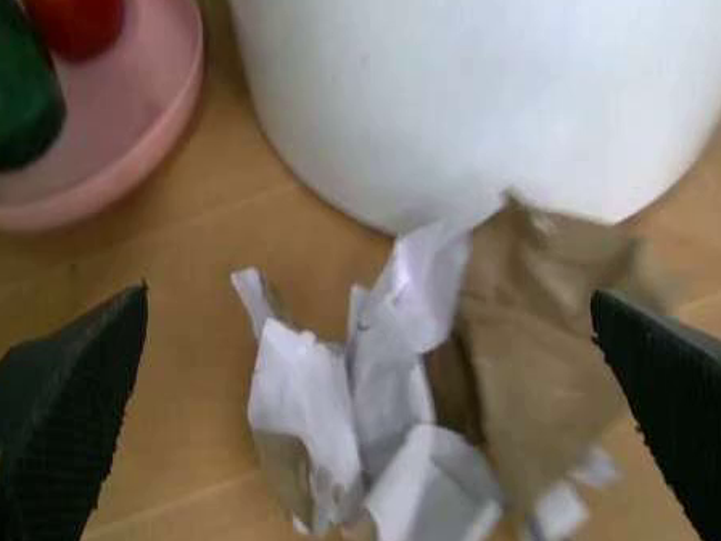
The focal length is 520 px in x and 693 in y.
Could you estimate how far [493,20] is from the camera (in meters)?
0.204

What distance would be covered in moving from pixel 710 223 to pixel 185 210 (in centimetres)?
30.3

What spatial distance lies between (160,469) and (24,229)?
0.159m

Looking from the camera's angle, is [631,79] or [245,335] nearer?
[631,79]

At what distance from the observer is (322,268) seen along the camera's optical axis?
0.300 metres

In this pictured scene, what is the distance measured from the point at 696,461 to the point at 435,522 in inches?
4.84

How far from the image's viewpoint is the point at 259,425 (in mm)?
198

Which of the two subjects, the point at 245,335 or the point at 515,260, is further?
the point at 245,335

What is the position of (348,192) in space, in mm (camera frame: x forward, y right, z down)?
(298, -8, -33)

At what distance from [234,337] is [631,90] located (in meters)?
0.210

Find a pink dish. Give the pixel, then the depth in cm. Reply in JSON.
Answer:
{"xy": [110, 119], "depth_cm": 35.9}

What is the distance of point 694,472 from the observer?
0.094 metres

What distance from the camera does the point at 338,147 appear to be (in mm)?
280

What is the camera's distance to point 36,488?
0.232 feet

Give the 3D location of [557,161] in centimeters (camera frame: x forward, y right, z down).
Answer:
(25.0, 9.0, -3.7)

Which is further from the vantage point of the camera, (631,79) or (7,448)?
(631,79)

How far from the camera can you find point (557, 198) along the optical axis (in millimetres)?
266

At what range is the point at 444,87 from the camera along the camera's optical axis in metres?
0.228
